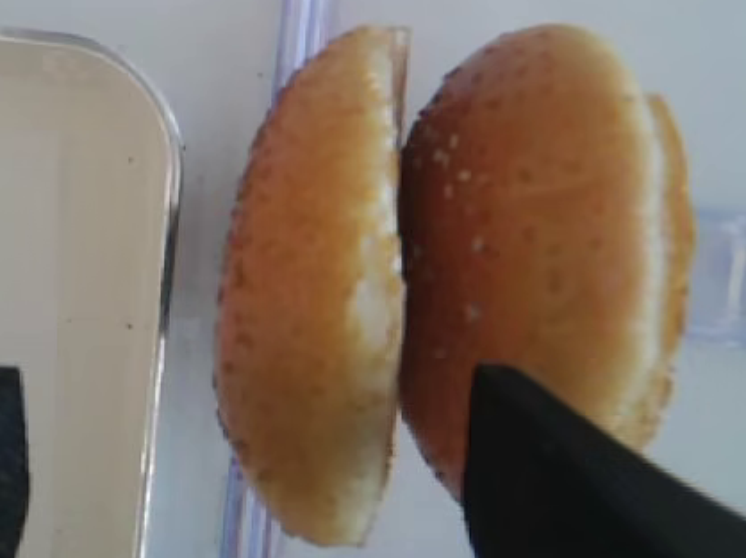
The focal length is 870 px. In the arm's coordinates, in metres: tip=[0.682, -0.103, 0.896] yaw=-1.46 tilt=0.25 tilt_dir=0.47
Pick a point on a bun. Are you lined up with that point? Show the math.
Bun: pixel (311, 291)
Spot straight below the gripper: (250, 398)
Offset right in the picture ~ 0.009 m
Offset up in the picture ~ 0.018 m
Picture right, in the arm's axes = (cos(yaw), sin(yaw)) = (cos(-1.46), sin(-1.46)) = (0.111, -0.994)
Picture up, in the arm's axes = (-sin(yaw), cos(yaw)) = (0.994, 0.111)
Move = offset right * picture right + offset up * picture up = 0.009 * (0.111, -0.994) + 0.018 * (0.994, 0.111) = (0.019, -0.007) m
New position = tip + move = (0.682, -0.103) + (0.019, -0.007) = (0.701, -0.110) m
Length of the move = sqrt(0.019**2 + (-0.007)**2) = 0.02025 m
Lined up (within 0.02 m)? 0.02025 >= 0.02, so no
